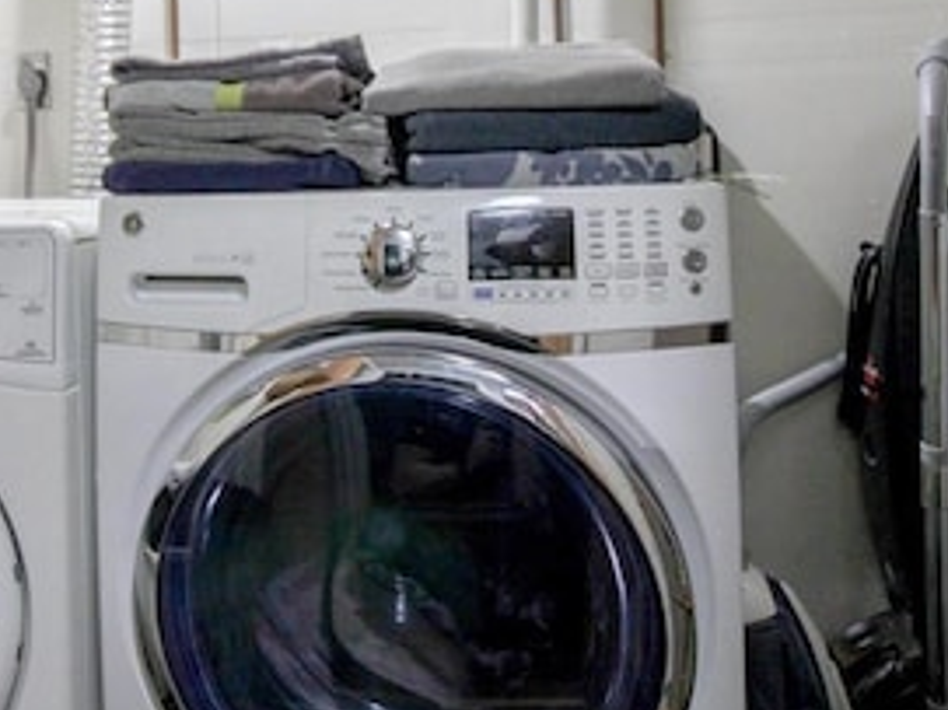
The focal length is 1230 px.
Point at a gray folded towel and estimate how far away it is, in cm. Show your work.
Position in the image: (519, 78)
Edges: (362, 96), (662, 71)
Span in pixels = sqrt((662 - 362)**2 + (96 - 71)**2) = 301 px
True span ~ 34.5 cm
Depth = focal length * true span / span in pixels = 1230 * 34.5 / 301 = 141.0 cm
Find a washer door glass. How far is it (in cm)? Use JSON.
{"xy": [421, 603], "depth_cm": 140.7}
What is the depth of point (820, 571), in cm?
210.5
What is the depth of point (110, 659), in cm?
139.4
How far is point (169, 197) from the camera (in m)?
1.418
